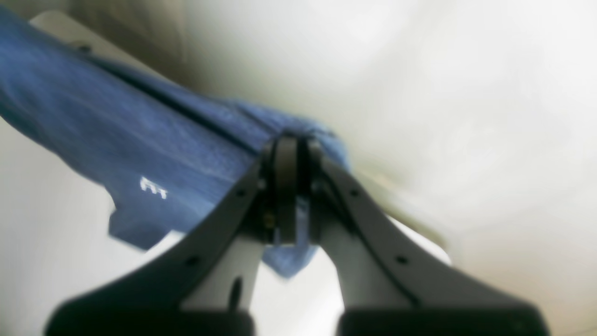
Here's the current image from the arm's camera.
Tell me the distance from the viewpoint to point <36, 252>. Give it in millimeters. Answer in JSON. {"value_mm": 419}
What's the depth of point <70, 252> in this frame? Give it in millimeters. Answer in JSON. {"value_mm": 432}
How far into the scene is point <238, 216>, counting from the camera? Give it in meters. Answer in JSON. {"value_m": 0.074}
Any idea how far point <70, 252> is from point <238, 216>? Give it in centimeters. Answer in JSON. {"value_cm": 53.4}
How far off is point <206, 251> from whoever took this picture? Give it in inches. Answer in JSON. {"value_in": 2.4}
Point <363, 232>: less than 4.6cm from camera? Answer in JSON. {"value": false}
